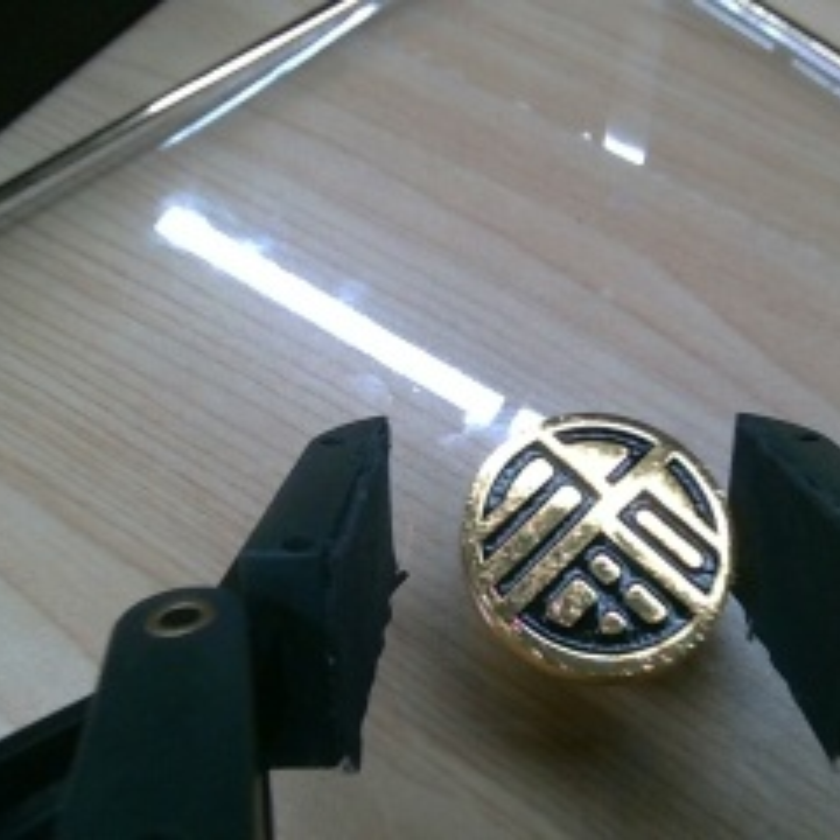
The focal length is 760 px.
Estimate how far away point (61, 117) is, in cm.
15.9
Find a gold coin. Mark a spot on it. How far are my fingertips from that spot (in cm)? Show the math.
Where the fingertips would meet: pixel (555, 478), depth ≈ 11.2 cm
Gold coin: pixel (596, 540), depth ≈ 9.3 cm
Ahead = object depth − fingertip depth = 9.3 − 11.2 = -1.9 cm
Right of the fingertips ≈ 0.4 cm
Down from the fingertips ≈ 0.6 cm
Straight-line distance = √(ahead² + right² + down²) = √((-1.9)² + 0.4² + 0.6²) = 2.0 cm
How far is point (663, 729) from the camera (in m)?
0.109
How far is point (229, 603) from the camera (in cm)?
6.4
